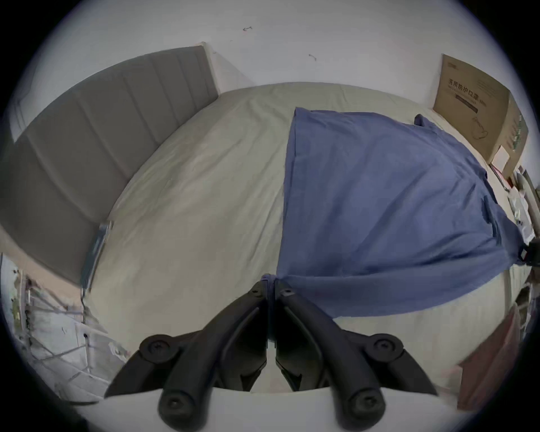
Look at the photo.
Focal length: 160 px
Tell me how far into the scene the surface at 398,144 sits, measured from the camera. Report lengths in inches. Round it. Number only.
10
Who's farther from the camera here, the surface at 186,285 or the surface at 268,323?
surface at 186,285
Between the surface at 248,283 and the surface at 243,150, which is further from where the shot was taken?
surface at 243,150
Quick one: depth of the surface at 335,122 in inches? Round it. Number only.
12
So how far is the surface at 186,285 from the surface at 268,323 in inches? Round it. Number only.
5
Using depth, how far is the surface at 248,283 from the surface at 398,144 in inches? Round it. Number only.
15
Depth to the surface at 303,276, please. Report lengths in inches. Round it. Number only.
6
